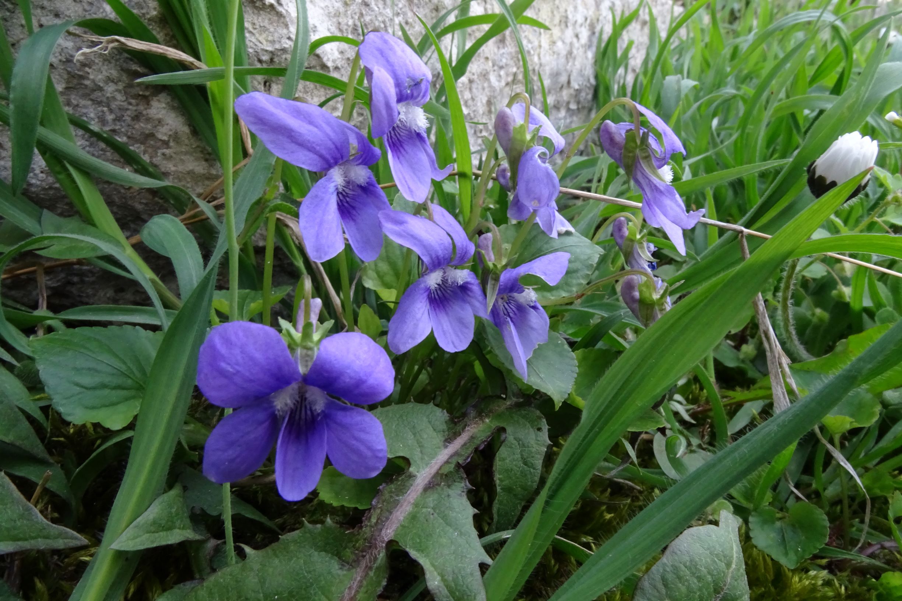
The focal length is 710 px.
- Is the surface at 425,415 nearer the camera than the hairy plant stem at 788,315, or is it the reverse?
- The surface at 425,415, it seems.
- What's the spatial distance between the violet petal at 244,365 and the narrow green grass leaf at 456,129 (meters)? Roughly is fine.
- Somewhere around 0.06 meters.
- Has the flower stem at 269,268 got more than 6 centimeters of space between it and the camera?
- Yes.
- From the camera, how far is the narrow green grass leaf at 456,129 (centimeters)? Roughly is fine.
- 11 centimeters from the camera.
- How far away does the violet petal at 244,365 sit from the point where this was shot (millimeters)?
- It's roughly 73 millimeters from the lens.
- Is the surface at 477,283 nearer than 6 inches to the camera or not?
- Yes.
